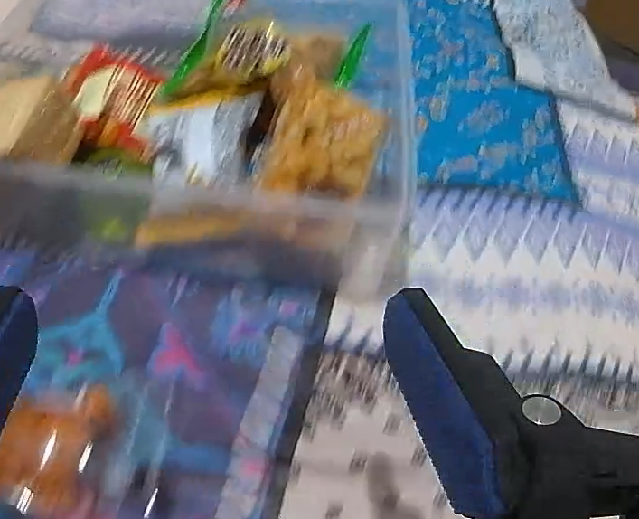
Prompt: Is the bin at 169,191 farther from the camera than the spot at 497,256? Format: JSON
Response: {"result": false}

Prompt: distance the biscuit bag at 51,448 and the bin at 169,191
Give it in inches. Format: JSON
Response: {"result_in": 4.4}

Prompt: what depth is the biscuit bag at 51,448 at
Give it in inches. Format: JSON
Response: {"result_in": 6.7}

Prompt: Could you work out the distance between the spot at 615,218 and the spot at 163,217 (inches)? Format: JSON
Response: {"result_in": 10.2}

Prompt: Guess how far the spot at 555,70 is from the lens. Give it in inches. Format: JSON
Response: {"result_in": 15.5}

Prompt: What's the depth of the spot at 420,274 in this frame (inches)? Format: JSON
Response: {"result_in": 11.2}

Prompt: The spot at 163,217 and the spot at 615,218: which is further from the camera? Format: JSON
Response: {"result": "spot at 615,218"}

